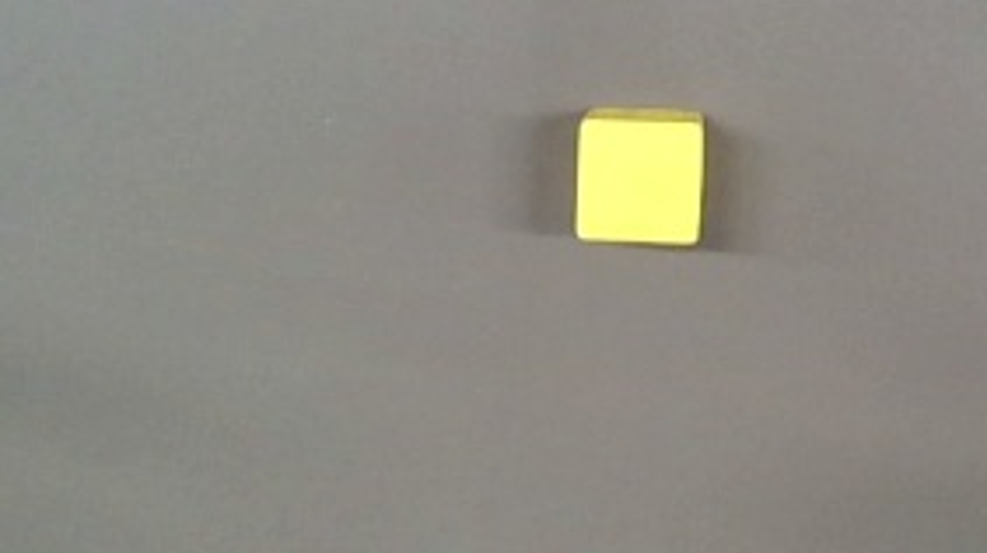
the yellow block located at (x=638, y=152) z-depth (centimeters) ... 54.2
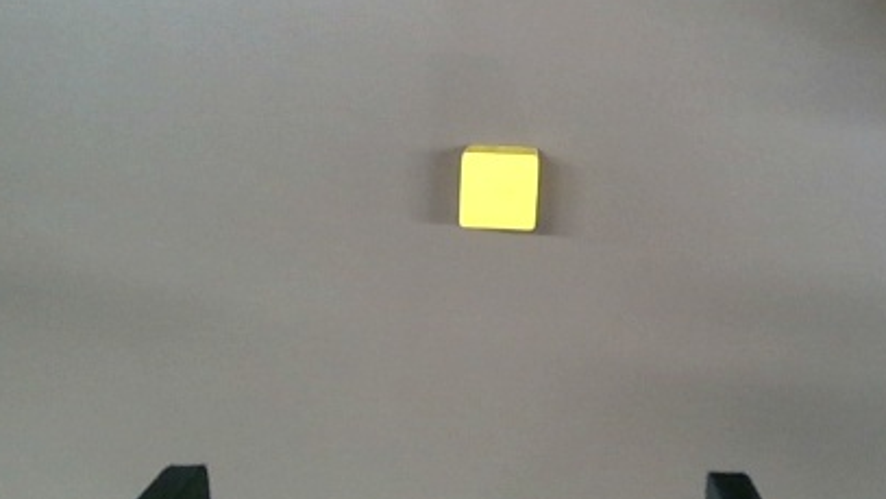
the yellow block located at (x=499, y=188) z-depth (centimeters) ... 54.3
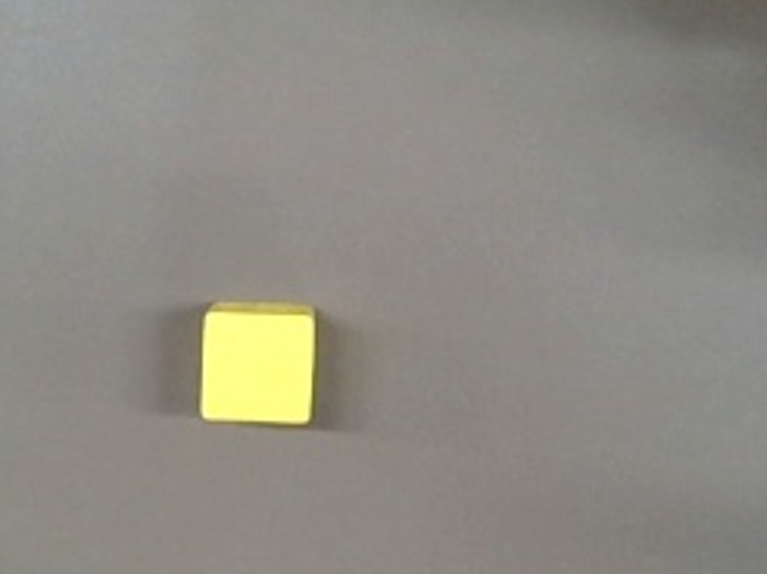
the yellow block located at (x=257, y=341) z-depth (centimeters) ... 54.2
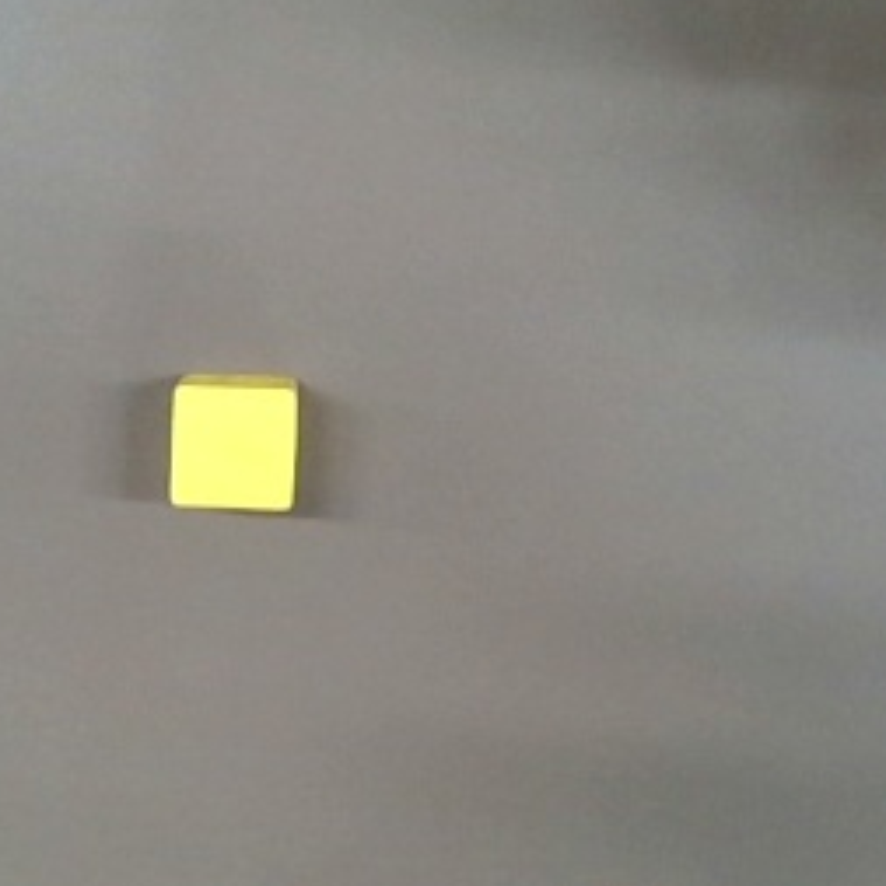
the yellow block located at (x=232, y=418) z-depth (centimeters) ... 54.2
